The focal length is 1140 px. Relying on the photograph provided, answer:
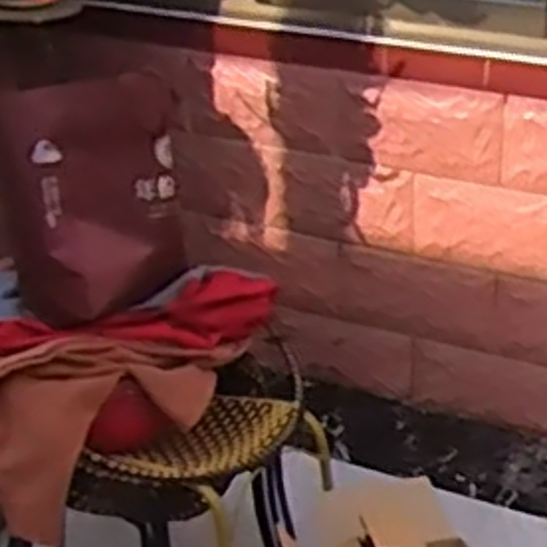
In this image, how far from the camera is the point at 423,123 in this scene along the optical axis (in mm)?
2471

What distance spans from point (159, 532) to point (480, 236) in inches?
41.04

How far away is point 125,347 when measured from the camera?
1.76 meters

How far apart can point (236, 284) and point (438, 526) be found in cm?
54.2

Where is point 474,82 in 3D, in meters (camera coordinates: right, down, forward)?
(0.422, -0.401, 2.399)

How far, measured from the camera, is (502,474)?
246.4cm

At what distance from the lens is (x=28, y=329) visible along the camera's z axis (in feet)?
5.61

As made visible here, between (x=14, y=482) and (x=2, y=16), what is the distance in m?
0.95

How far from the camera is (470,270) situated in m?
2.57

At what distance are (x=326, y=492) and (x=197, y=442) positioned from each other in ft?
1.09

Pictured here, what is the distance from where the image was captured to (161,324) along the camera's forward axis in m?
1.76

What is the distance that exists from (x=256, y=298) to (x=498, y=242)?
2.573ft

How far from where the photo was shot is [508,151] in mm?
2395

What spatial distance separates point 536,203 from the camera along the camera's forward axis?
2.42 metres

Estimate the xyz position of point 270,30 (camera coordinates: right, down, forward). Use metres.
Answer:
(-0.003, -0.549, 2.666)

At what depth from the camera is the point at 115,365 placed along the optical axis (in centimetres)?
177.2

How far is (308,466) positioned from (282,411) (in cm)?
12.9

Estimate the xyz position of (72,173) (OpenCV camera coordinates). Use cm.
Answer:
(-29.3, -14.5, 174.2)
